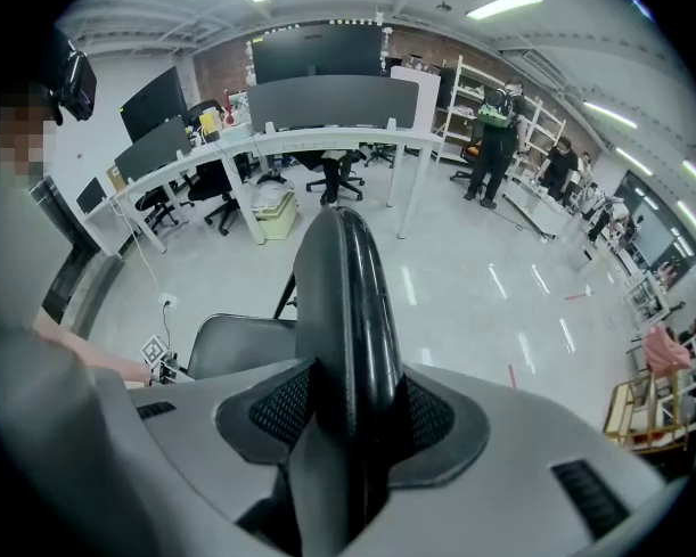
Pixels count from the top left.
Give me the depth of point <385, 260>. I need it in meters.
1.20 m.

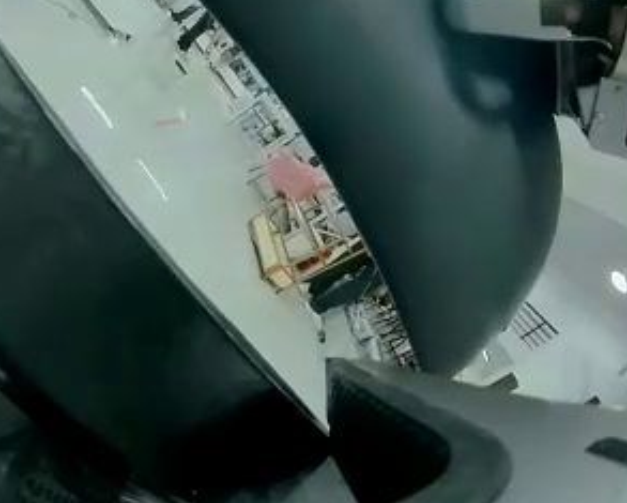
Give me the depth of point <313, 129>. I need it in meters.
0.19 m.

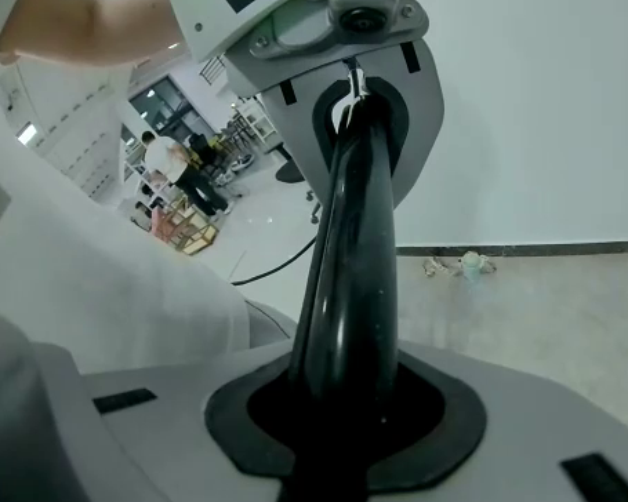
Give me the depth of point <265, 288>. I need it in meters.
1.68 m.

